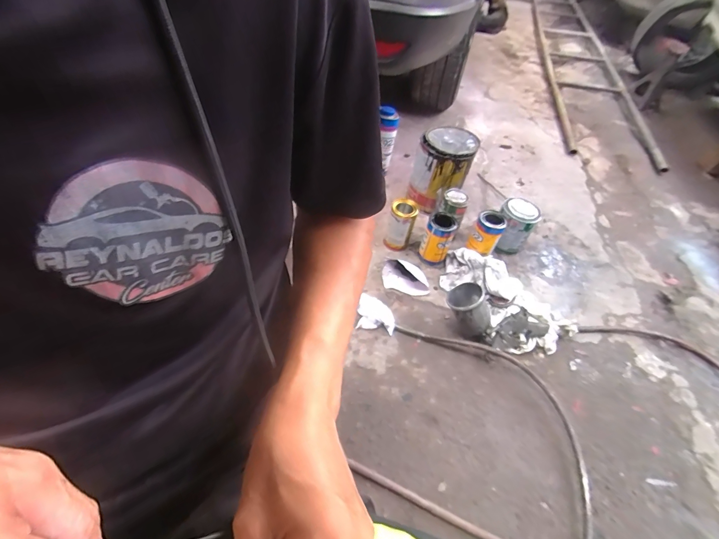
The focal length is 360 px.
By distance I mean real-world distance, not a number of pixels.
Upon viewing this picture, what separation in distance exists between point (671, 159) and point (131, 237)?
2.405 meters

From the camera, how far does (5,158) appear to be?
13.4 cm

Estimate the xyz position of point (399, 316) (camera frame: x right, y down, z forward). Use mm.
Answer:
(97, 114, 862)

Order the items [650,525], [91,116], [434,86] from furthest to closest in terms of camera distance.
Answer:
[434,86] > [650,525] > [91,116]

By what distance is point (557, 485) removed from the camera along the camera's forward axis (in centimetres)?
65.4

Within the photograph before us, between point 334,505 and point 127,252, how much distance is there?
17.2 centimetres

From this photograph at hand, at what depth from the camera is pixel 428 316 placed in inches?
33.97

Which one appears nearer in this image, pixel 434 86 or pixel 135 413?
pixel 135 413

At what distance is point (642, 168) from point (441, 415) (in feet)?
4.753

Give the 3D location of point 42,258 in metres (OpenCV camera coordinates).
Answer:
(-0.140, -0.005, 0.157)

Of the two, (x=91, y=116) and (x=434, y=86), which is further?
(x=434, y=86)

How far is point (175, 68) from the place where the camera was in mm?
154

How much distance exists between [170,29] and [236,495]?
0.319 meters

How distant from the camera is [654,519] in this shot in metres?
0.641

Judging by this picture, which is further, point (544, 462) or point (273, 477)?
point (544, 462)

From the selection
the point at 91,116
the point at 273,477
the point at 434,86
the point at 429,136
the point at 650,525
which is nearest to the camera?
the point at 91,116

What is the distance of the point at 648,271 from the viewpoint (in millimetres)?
1038

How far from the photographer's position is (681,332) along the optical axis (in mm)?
866

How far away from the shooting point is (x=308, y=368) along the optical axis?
0.264 meters

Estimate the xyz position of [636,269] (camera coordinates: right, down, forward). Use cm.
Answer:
(81.4, -0.1, 104.6)

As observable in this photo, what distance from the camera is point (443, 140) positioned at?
1020mm

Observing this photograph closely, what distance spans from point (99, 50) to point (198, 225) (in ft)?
0.267

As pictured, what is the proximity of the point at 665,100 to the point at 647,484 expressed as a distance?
209.9cm
